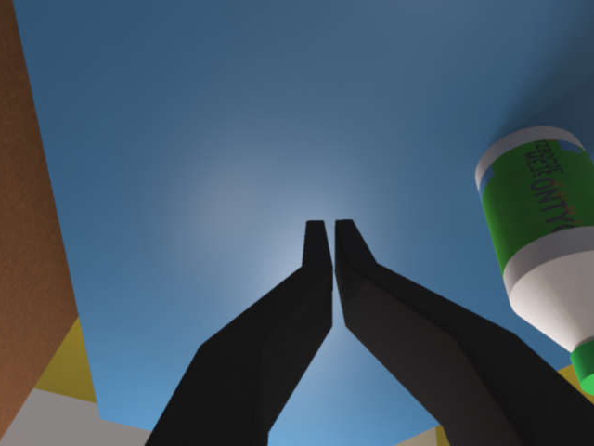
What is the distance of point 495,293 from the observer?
1.170ft

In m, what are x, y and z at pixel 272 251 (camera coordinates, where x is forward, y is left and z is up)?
(0.362, 0.023, -0.027)

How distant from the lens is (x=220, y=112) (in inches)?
10.39

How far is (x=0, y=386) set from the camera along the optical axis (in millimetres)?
741

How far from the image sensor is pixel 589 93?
0.216 meters

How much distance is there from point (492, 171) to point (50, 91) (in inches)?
12.03

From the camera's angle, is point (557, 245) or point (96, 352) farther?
point (96, 352)

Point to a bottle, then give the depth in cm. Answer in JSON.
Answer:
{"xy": [573, 258], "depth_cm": 16.8}

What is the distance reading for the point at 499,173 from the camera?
23.0cm

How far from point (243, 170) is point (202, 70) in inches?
3.14

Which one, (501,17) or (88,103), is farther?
(88,103)

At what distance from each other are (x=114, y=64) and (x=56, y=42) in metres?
0.037

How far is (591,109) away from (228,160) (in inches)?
9.43

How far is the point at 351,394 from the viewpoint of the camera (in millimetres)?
578

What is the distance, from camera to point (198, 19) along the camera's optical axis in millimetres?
222

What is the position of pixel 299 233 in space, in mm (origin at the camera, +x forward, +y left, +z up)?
(339, -2, -9)

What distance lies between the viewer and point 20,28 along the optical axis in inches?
9.58

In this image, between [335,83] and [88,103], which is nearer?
[335,83]
